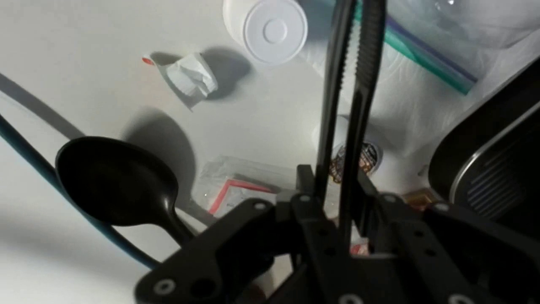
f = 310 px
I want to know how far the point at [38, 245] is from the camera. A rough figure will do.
roughly 28 centimetres
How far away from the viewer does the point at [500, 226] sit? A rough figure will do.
roughly 11 centimetres
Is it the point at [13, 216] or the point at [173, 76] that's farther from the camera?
the point at [13, 216]
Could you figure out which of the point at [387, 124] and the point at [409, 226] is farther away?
the point at [387, 124]
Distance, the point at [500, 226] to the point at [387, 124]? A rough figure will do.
roughly 18 centimetres
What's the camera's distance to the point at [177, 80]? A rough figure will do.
roughly 19 centimetres
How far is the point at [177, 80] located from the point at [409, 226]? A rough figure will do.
roughly 15 centimetres
